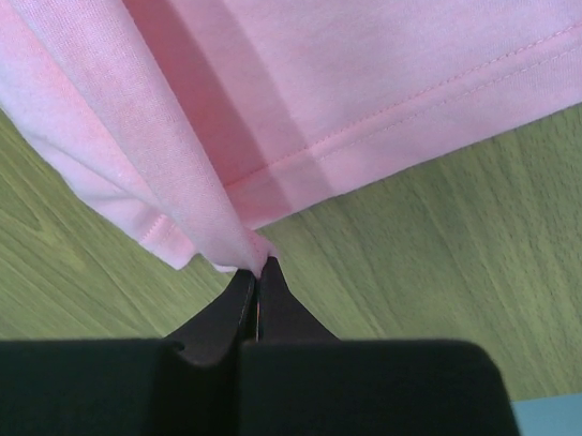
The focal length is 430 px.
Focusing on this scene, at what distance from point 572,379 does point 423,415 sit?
0.769 ft

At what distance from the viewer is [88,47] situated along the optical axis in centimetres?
12.5

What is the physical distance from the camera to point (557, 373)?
213mm

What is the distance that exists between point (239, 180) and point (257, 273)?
0.174 feet

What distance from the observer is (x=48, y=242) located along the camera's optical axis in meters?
0.206

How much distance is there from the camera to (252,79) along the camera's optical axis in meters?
0.144

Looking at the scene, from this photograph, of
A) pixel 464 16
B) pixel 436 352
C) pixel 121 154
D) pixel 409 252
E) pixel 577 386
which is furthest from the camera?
pixel 577 386

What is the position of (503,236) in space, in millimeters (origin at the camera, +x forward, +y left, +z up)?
(169, -84, -7)

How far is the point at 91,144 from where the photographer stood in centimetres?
15.5

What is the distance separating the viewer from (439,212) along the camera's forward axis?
16.6cm

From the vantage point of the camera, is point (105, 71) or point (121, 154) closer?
point (105, 71)

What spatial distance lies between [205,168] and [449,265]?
0.360ft

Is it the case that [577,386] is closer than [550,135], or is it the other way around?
[550,135]

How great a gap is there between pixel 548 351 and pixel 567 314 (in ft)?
0.086

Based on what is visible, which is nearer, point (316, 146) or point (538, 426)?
point (316, 146)

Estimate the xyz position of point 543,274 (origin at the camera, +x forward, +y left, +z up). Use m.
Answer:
(0.178, -0.105, -0.023)

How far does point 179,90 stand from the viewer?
0.150 meters

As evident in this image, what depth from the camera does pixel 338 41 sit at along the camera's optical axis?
0.438ft

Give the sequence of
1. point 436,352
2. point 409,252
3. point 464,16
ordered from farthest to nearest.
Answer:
point 409,252 > point 464,16 > point 436,352

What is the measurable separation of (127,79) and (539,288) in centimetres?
18.1

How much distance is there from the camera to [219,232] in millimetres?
148

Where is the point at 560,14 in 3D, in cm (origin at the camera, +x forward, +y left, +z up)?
(12.1, -7.7, 5.8)
